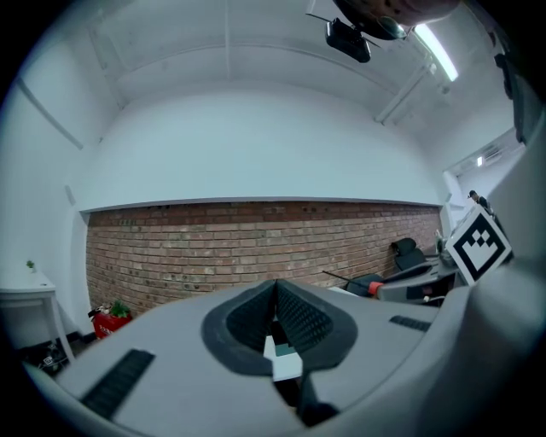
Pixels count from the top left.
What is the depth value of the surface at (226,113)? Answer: 0.928 m
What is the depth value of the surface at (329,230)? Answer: 0.963 m
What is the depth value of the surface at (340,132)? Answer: 1.103 m
